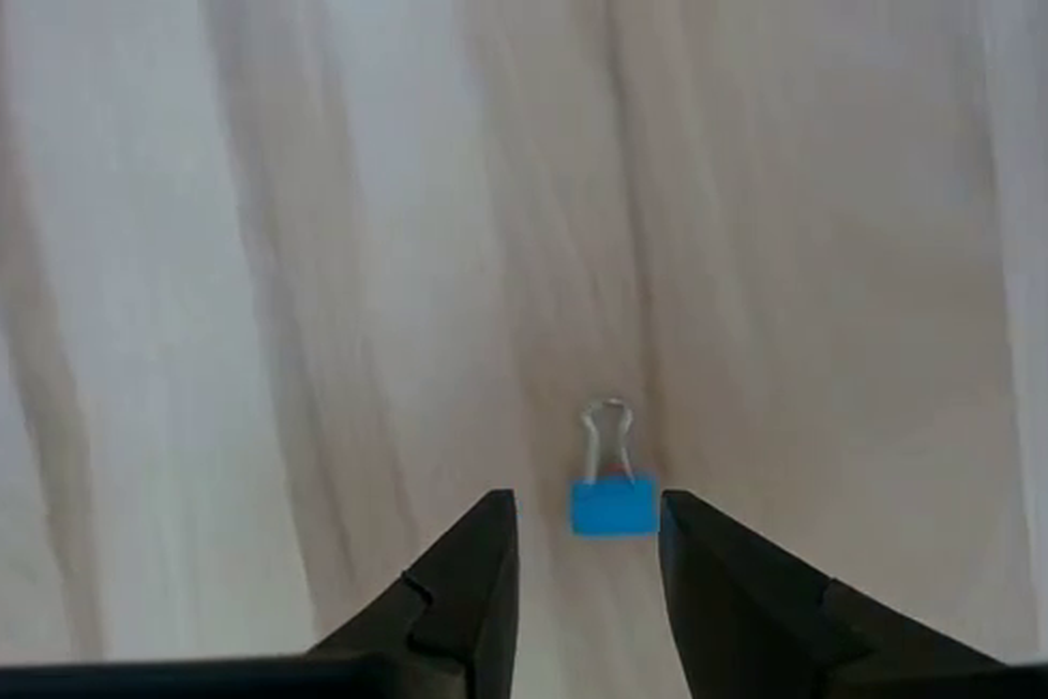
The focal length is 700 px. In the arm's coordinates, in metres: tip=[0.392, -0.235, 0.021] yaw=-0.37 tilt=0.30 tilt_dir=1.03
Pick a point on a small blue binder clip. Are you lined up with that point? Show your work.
Small blue binder clip: pixel (614, 509)
Spot straight below the gripper: (579, 493)
Gap right in the picture ≈ 0.006 m
Gap up in the picture ≈ -0.003 m
Picture right, in the arm's axes = (cos(yaw), sin(yaw)) = (cos(-0.37), sin(-0.37)) = (0.932, -0.362)
Picture up, in the arm's axes = (-sin(yaw), cos(yaw)) = (0.362, 0.932)
Move = gap right × picture right + gap up × picture up = 0.006 × (0.932, -0.362) + (-0.003) × (0.362, 0.932) = (0.005, -0.005) m
New position = tip + move = (0.392, -0.235) + (0.005, -0.005) = (0.397, -0.240) m
Distance to move = √(0.005² + (-0.005)²) = 0.007 m
Lined up (within 0.02 m)? 0.007 < 0.02, so yes
